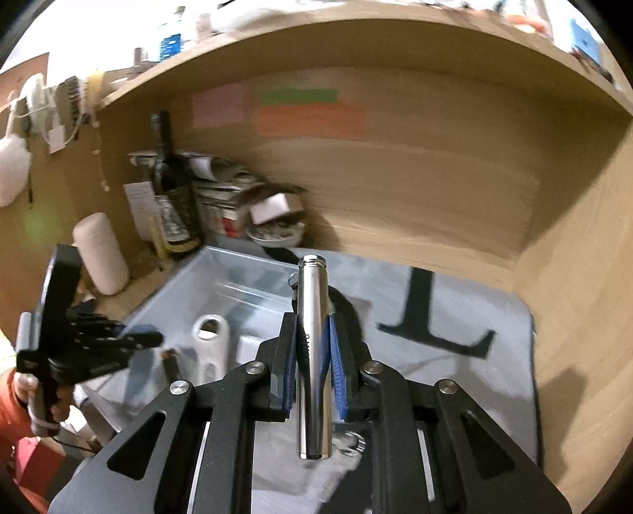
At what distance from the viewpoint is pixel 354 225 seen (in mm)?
450

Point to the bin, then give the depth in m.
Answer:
(222, 284), 0.353 m

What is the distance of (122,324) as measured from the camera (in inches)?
8.19

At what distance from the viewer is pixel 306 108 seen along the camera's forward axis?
1.174 feet

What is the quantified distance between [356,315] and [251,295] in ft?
0.49

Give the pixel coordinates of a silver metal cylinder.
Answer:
(312, 355)

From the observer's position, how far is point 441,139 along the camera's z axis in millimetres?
303

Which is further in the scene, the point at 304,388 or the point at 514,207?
the point at 514,207

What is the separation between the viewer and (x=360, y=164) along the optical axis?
1.255ft

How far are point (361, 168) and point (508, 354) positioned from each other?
1.214 ft

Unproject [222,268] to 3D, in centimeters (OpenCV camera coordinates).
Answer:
(-12.5, 0.9, 33.6)

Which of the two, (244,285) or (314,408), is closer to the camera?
(314,408)

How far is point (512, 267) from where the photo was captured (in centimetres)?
34.2

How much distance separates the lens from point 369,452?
17.2cm

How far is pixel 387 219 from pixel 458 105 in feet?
0.78

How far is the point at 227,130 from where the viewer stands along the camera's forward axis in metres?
0.43

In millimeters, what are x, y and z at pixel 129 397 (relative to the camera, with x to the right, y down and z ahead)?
(-218, 163, 201)

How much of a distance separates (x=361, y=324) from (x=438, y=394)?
24.9 cm
